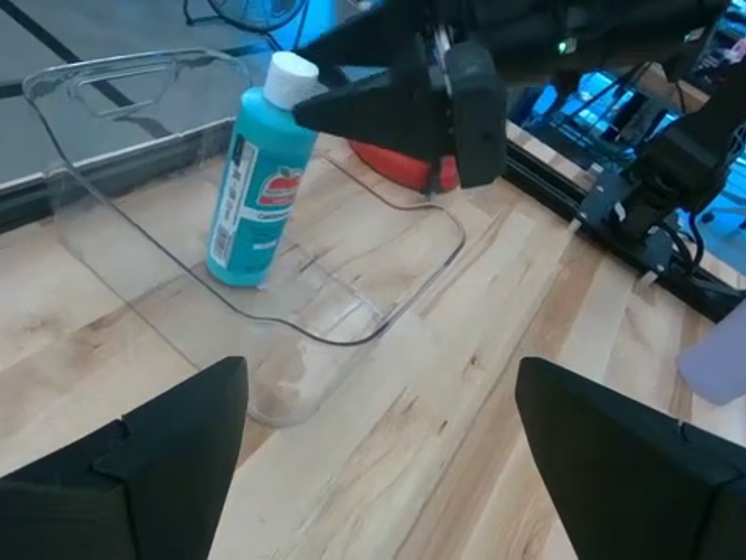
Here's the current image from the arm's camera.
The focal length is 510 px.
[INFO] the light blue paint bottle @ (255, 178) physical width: 4.6 centimetres
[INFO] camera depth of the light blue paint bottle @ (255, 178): 30.8 centimetres
